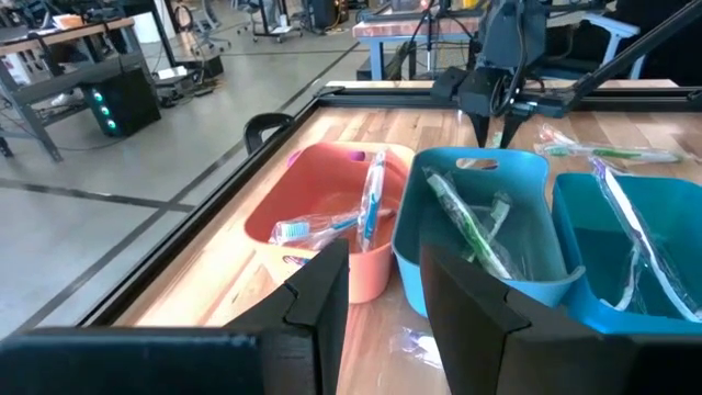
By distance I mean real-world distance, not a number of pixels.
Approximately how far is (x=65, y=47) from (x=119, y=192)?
6.528 feet

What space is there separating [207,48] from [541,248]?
597.6cm

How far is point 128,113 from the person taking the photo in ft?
11.26

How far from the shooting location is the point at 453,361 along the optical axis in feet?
0.26

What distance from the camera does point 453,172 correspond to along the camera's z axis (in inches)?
17.11

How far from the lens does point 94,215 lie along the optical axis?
7.615 feet

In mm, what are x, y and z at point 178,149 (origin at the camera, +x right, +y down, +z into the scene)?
(-1518, -437, 3067)

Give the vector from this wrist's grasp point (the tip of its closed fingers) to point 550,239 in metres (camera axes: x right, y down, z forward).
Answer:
(0.175, 0.018, 0.222)

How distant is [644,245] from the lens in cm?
31.2

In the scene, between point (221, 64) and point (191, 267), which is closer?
point (191, 267)

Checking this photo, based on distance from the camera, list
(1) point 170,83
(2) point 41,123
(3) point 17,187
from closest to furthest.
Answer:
(3) point 17,187
(2) point 41,123
(1) point 170,83

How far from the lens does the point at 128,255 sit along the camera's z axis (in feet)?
6.39

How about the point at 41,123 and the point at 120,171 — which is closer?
the point at 120,171

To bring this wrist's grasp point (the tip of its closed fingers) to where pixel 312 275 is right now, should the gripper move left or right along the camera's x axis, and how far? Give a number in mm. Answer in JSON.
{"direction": "left", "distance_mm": 19}

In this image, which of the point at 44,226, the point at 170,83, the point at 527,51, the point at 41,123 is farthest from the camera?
the point at 170,83

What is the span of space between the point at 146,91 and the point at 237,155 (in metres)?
1.52

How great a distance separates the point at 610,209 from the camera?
38.7 cm

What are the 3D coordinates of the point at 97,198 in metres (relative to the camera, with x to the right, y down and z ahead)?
(-1.831, -0.015, 2.512)

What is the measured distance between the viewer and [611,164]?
0.51 metres

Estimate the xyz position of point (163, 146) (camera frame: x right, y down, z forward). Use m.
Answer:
(-1.697, -0.481, 3.166)

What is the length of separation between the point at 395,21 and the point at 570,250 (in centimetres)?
172.0

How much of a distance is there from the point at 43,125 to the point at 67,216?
56.19 inches

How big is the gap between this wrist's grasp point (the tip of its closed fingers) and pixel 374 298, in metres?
0.25

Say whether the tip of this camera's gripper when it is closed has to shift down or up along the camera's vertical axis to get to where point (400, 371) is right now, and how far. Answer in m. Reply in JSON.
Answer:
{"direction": "down", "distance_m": 0.121}

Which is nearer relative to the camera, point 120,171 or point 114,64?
point 120,171

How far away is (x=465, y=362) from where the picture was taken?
75 mm

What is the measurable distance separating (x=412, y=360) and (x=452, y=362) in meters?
0.24
